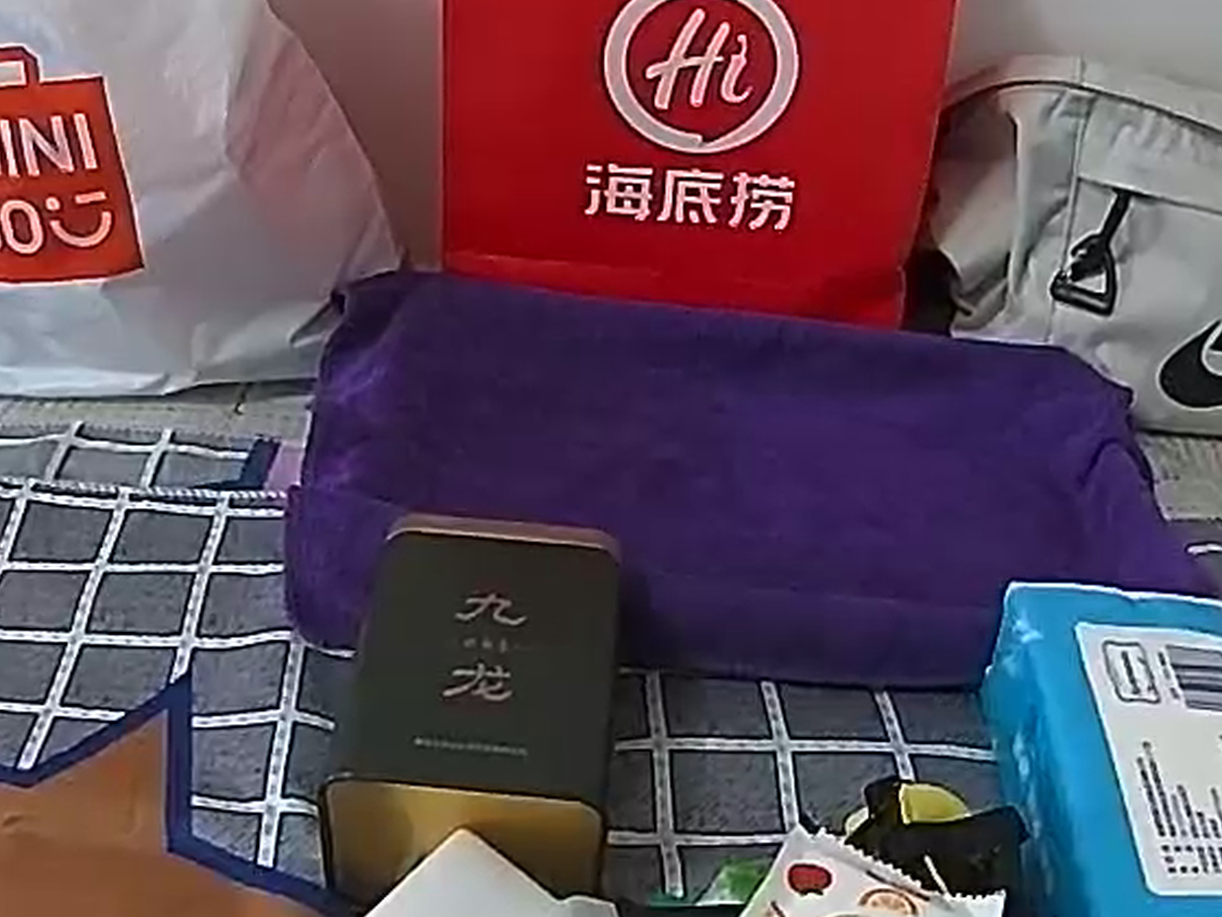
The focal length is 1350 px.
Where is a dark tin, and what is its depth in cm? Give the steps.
Position in the image: (481, 688)
Opposite edges: (340, 709), (613, 727)
Size in pixels = √((613 - 340)² + (727 - 709)²) = 274 px
Physical size ≈ 7.7 cm
Distance from the camera = focal length · physical size / size in pixels = 1350 · 7.7 / 274 = 37.9 cm
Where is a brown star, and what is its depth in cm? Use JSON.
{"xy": [90, 900], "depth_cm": 38.5}
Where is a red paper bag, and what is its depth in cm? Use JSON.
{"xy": [699, 25], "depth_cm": 54.5}
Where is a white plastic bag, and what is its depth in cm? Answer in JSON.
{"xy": [90, 66], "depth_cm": 46.8}
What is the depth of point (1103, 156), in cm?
58.5
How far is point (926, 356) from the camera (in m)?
0.622
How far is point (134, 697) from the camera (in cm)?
45.8
